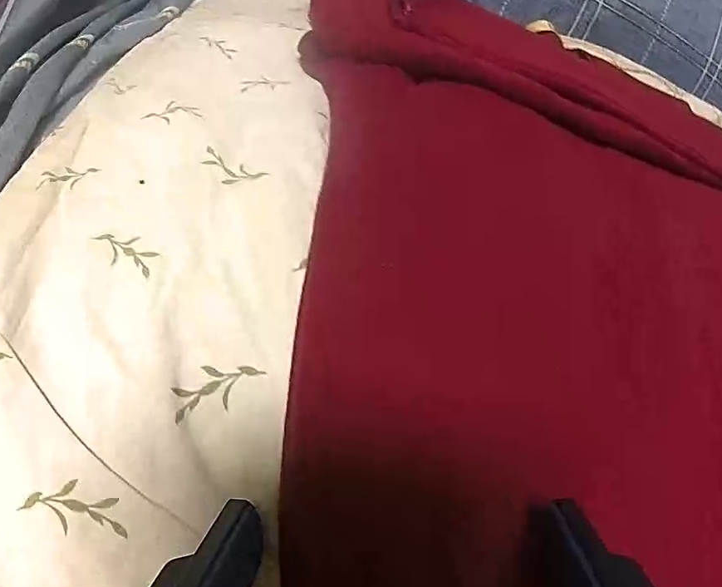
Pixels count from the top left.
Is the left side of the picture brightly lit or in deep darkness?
Brightly lit

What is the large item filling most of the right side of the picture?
It is a piece of dark red fabric, which looks like a garment.

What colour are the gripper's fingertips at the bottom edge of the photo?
Black

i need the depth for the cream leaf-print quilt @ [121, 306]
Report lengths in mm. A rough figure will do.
123 mm

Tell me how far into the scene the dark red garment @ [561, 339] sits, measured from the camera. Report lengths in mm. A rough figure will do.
143 mm

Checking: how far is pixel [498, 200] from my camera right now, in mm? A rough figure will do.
174 mm

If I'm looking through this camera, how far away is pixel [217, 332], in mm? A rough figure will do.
125 mm

